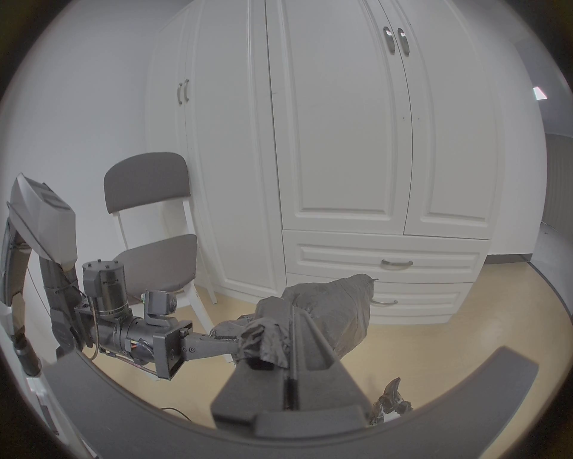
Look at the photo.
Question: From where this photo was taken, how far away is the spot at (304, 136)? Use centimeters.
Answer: Approx. 40.2 cm.

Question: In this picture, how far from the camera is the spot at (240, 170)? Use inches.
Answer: Approx. 19.8 in.

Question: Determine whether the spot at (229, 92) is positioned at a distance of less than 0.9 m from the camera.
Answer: Yes.

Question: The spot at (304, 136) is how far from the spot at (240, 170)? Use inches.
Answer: Approx. 9.5 in.

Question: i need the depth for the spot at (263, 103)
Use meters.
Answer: Approx. 0.392 m.

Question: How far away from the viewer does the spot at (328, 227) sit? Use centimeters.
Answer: Approx. 48.2 cm.

